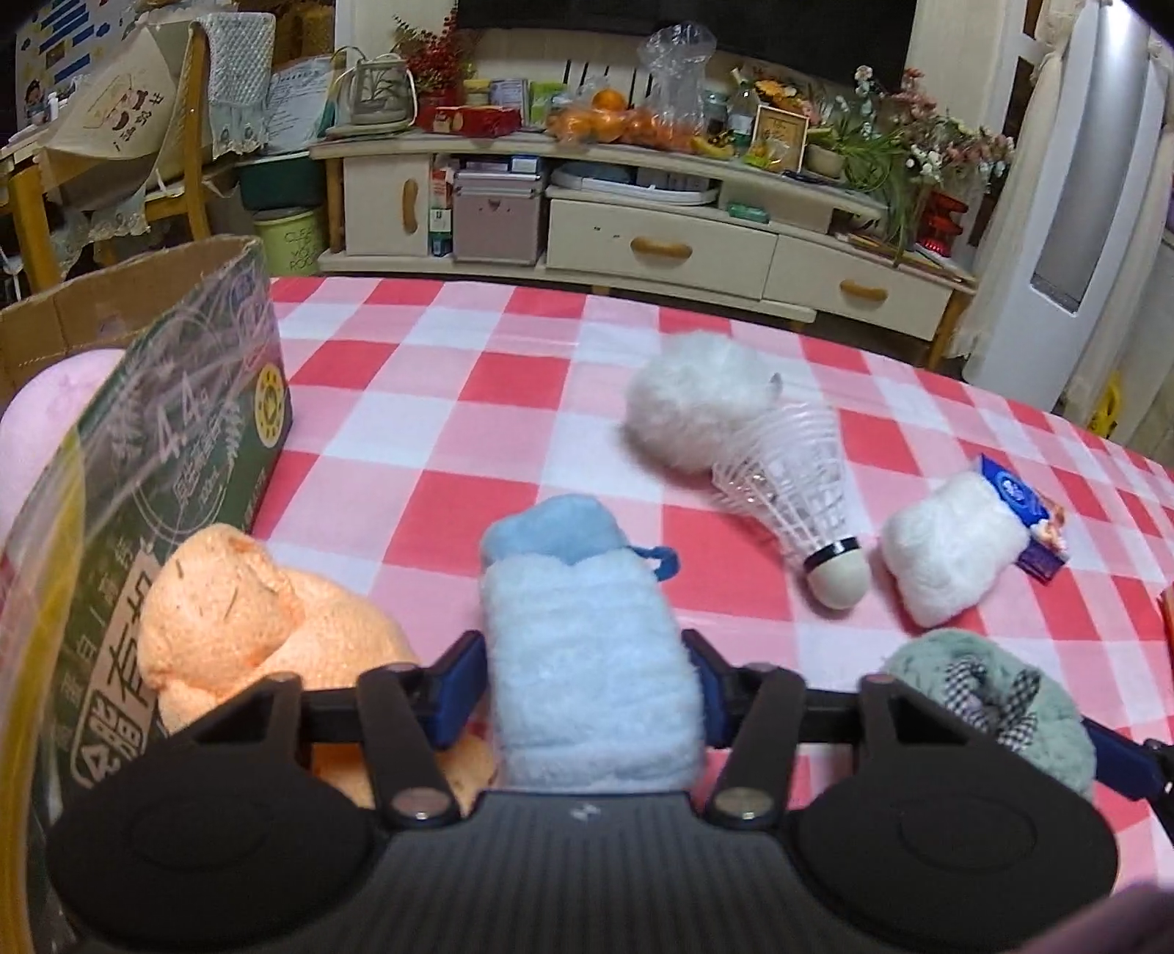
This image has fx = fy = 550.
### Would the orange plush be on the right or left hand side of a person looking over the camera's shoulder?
left

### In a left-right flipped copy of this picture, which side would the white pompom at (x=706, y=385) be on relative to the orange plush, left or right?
left

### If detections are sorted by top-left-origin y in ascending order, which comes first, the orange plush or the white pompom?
the white pompom

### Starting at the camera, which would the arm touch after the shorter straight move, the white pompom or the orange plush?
the orange plush

